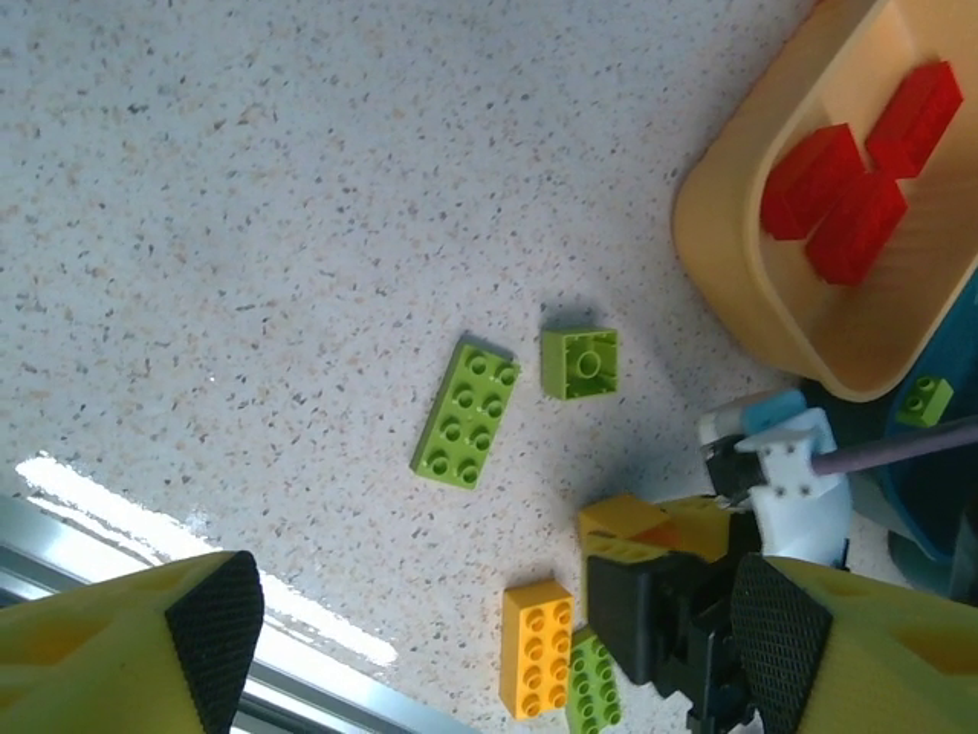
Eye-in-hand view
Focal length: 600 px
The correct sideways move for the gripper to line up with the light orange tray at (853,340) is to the right.
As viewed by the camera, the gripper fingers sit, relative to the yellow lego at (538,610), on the left.
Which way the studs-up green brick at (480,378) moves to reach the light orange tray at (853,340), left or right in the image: right.
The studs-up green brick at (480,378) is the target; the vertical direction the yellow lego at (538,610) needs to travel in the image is up.
